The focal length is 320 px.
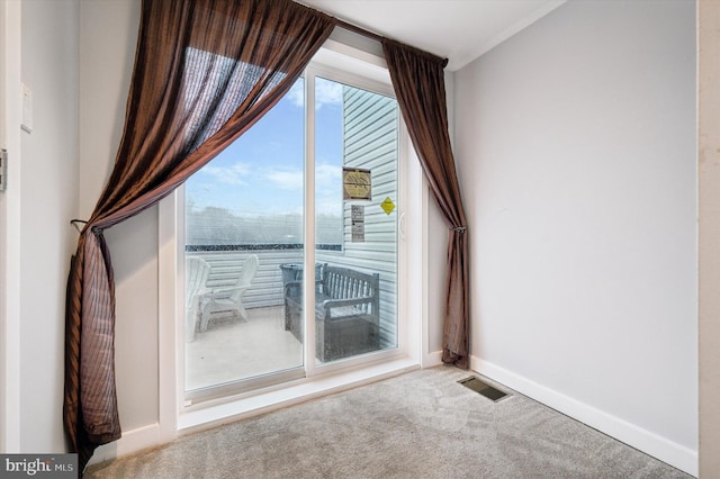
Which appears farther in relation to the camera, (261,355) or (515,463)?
(261,355)

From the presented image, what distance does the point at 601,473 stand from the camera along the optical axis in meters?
1.39

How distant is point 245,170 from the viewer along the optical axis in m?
2.03

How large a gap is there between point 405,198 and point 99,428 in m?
2.24

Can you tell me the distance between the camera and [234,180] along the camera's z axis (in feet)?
6.55

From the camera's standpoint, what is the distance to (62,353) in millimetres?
1310

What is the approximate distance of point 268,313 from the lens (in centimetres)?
212

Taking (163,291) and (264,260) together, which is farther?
(264,260)

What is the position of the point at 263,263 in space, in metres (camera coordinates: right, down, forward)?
(-0.63, 0.16, 2.08)

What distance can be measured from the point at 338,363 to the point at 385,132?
1.83 metres

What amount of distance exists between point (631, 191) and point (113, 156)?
2.55m

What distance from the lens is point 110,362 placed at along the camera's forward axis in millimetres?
1396

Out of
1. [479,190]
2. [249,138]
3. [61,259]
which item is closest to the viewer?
[61,259]

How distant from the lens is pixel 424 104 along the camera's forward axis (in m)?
2.39

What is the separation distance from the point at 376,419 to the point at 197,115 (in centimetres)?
190

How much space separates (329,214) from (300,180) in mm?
309

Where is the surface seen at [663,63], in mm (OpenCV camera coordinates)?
(1419, -824, 1493)

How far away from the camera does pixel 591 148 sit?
176 cm

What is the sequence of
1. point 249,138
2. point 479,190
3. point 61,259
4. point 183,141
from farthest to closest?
point 479,190, point 249,138, point 183,141, point 61,259

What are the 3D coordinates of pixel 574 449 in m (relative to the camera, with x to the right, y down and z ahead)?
(1.04, 1.02, 1.55)

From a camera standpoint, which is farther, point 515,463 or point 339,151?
point 339,151

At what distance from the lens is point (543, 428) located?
1708 mm

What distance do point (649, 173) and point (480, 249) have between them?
108cm
